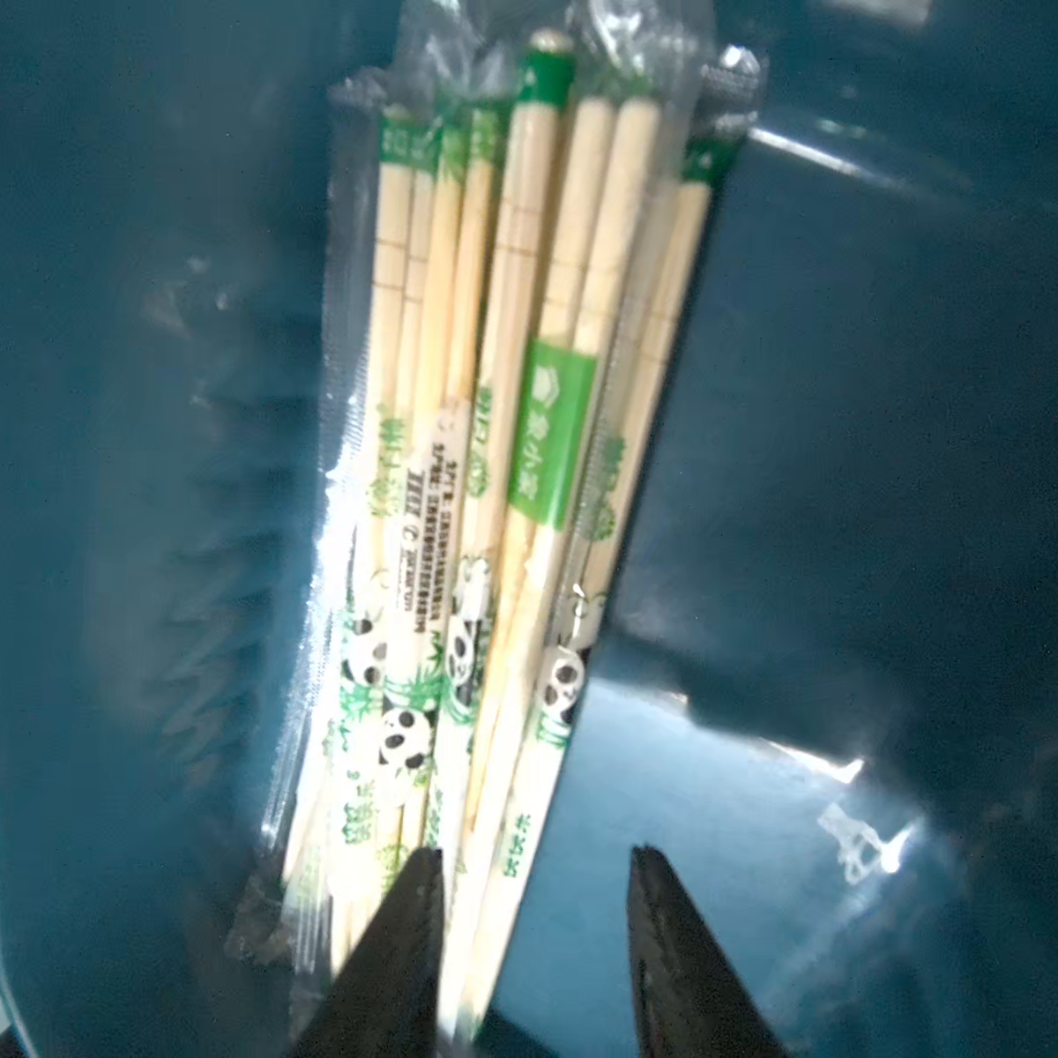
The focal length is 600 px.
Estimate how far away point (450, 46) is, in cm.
8.6
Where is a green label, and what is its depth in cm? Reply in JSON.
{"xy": [559, 376], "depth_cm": 9.2}
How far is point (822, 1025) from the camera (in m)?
0.12
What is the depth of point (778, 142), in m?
0.09
